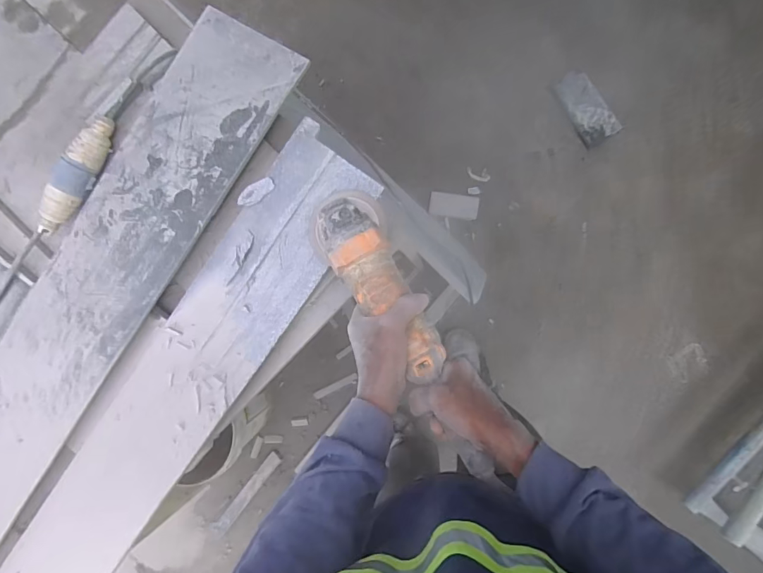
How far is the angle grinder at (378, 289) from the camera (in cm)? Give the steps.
Edge pixels: (329, 197), (439, 374)
Physical size ≈ 25.6 cm
Apparent size = √((439 − 329)² + (374 − 197)²) = 208 px
Focal length ≈ 430 px
Depth = focal length × physical size / apparent size = 430 × 25.6 / 208 = 52.9 cm
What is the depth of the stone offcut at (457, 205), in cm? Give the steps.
Edge pixels: (429, 202), (478, 209)
Physical size ≈ 15.8 cm
Apparent size = √((478 − 429)² + (209 − 202)²) = 49 px
Depth = focal length × physical size / apparent size = 430 × 15.8 / 49 = 138.7 cm
